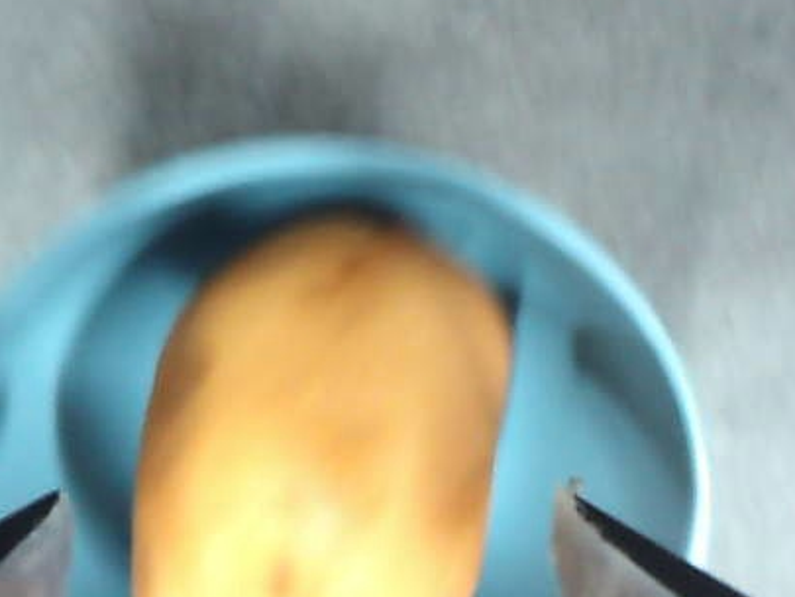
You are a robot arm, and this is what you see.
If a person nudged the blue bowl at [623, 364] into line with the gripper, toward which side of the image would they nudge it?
left
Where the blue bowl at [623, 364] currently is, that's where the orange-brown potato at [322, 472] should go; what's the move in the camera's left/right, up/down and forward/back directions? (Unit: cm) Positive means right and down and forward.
(4.9, -1.6, 1.0)
